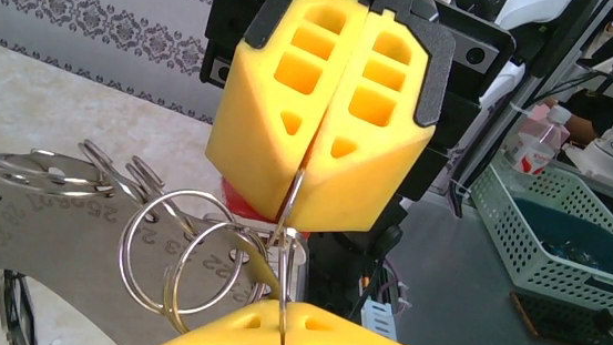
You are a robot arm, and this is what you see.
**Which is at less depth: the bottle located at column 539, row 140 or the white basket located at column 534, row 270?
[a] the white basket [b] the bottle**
[a]

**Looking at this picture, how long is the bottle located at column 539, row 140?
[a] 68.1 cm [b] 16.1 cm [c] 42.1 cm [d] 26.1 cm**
[b]

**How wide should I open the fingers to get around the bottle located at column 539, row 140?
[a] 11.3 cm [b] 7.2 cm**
[b]

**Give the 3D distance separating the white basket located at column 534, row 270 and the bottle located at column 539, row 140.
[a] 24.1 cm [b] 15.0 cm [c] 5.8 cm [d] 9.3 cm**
[a]

